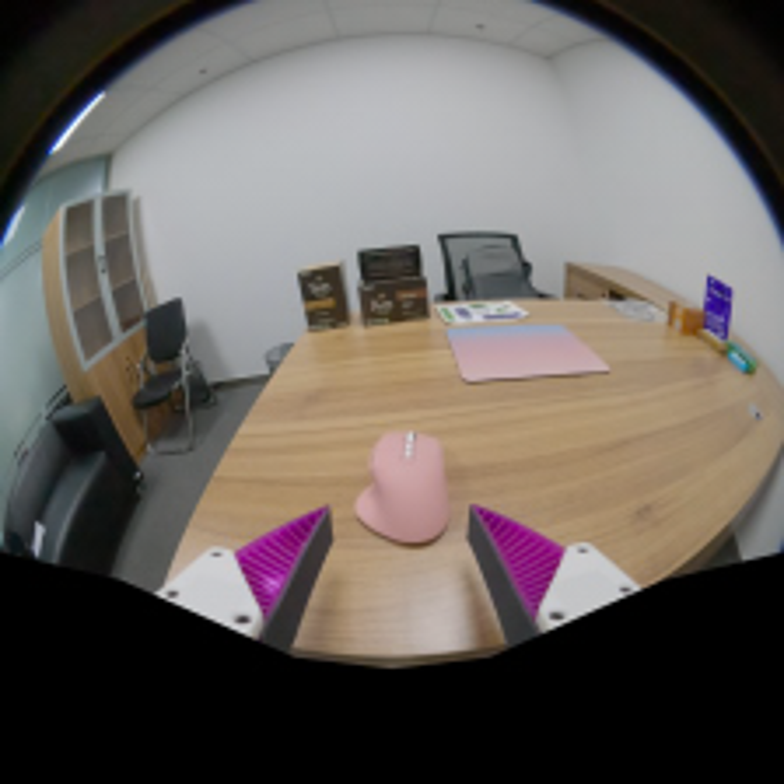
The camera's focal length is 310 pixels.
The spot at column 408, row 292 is 6.8 centimetres above the work surface.
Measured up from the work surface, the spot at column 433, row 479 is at 3.2 centimetres.
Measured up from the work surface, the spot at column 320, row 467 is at 0.0 centimetres.
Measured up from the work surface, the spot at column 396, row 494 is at 3.2 centimetres.
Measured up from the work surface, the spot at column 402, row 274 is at 10.8 centimetres.
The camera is 22.4 centimetres above the work surface.
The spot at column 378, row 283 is 9.7 centimetres above the work surface.
